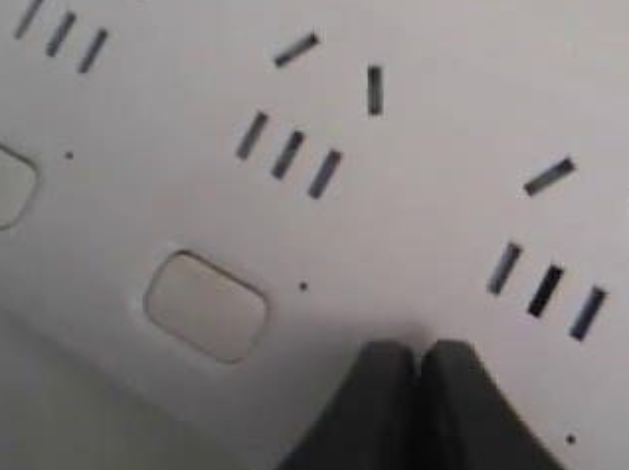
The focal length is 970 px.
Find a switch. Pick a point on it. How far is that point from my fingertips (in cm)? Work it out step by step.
Where the fingertips would meet: at (416, 462), depth ≈ 12.0 cm
Switch: at (196, 301), depth ≈ 13.9 cm
Forward = object depth - fingertip depth = 13.9 - 12.0 = 1.9 cm
Right of the fingertips ≈ -3.1 cm
Down from the fingertips ≈ -1.8 cm
Straight-line distance = sqrt(forward^2 + right^2 + down^2) = sqrt(1.9^2 + (-3.1)^2 + (-1.8)^2) = 4.1 cm
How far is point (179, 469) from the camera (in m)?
0.14
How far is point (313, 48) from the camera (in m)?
0.14
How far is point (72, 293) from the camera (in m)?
0.14
